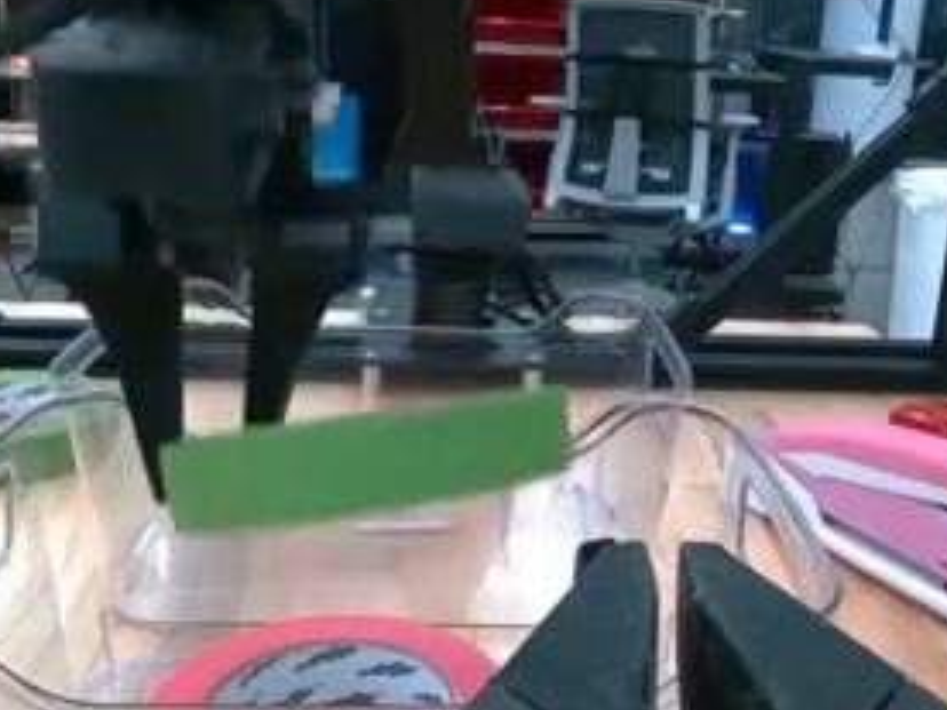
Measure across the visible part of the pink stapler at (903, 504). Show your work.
Physical size ≈ 7.0 cm
Opposite edges: (884, 580), (922, 434)
Size in pixels = √((922 - 884)² + (580 - 434)²) = 151 px
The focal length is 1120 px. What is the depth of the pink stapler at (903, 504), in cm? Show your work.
Depth = focal length × physical size / size in pixels = 1120 × 7.0 / 151 = 51.9 cm
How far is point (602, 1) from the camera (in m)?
3.386
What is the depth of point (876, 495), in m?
0.510
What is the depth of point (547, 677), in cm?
7.5
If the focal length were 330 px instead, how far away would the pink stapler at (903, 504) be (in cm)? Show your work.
Depth = focal length × physical size / size in pixels = 330 × 7.0 / 151 = 15.3 cm
